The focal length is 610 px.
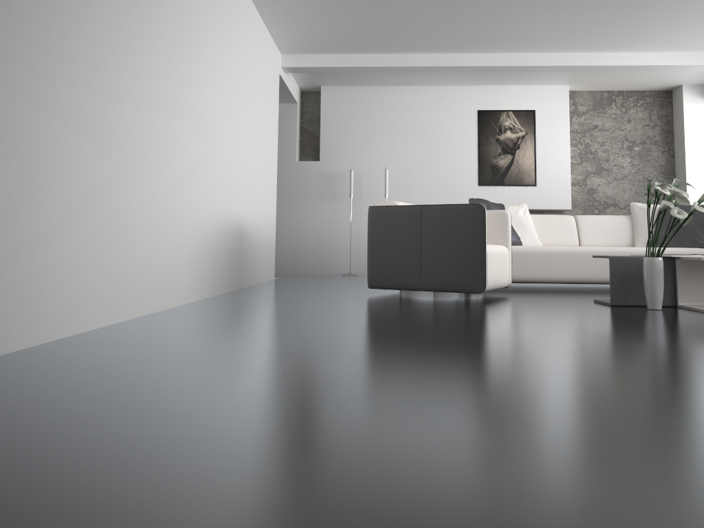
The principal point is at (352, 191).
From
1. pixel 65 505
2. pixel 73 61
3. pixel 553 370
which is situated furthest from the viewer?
pixel 73 61

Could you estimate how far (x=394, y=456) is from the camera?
1.01m

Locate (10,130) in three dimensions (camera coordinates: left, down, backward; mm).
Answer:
(1085, -192, -1924)

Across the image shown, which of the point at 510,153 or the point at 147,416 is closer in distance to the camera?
the point at 147,416

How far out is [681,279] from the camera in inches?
149

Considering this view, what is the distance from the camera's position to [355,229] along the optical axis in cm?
791

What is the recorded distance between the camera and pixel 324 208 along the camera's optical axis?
7.95 meters

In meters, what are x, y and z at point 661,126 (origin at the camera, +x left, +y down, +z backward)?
(-4.14, -0.86, -8.09)

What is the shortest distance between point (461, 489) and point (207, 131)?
11.3ft

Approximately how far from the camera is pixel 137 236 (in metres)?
2.91

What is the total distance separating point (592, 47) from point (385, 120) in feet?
8.89

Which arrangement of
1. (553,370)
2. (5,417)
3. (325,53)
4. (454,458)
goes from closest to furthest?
1. (454,458)
2. (5,417)
3. (553,370)
4. (325,53)

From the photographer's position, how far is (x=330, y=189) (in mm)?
7972

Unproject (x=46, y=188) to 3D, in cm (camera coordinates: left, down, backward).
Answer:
(107, -1, -213)

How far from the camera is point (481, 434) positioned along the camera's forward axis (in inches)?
44.7

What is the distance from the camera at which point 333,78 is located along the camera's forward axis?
775 centimetres

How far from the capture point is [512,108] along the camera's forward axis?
7.94 meters

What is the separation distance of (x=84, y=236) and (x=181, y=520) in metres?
1.85

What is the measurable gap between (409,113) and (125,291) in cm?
572

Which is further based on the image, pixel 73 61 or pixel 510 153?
pixel 510 153

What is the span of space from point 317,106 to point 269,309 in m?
5.31

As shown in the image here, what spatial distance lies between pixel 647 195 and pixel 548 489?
128 inches

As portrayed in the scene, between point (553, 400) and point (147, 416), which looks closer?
point (147, 416)
